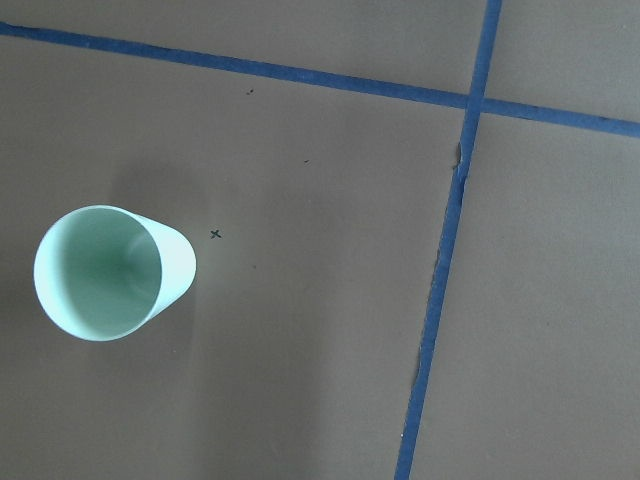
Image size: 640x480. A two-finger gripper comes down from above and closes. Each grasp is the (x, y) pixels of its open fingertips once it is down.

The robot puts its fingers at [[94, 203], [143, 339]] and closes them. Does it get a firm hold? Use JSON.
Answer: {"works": true}

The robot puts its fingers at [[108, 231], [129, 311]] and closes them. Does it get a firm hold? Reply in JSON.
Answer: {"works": false, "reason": "too_narrow"}

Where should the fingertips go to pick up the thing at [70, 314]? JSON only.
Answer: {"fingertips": [[111, 197], [135, 341]]}

